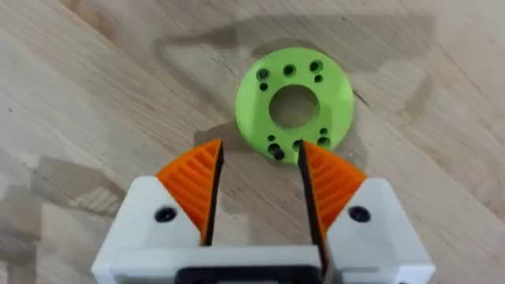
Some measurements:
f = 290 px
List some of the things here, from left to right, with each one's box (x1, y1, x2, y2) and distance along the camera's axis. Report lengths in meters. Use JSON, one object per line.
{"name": "green plastic ring", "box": [236, 48, 354, 163], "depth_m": 0.215}
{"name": "black screw", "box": [268, 144, 285, 161], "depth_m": 0.230}

